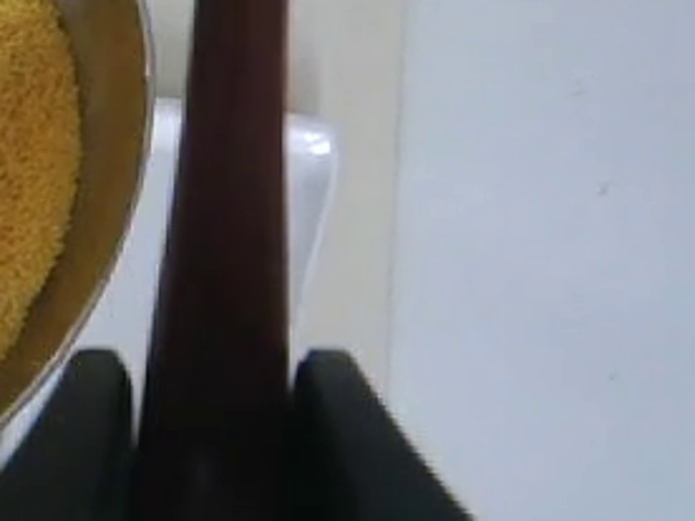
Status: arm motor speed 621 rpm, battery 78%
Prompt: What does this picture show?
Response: A gripper's black fingers hold a long dark brown handle-like object over a white tray, beside a round metal container of yellow-orange grains.

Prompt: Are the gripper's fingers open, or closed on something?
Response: Closed on something

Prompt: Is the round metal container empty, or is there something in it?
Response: There's something in it

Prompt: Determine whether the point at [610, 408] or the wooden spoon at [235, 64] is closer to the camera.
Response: the wooden spoon at [235, 64]

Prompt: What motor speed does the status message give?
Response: The arm motor speed is 621 rpm.

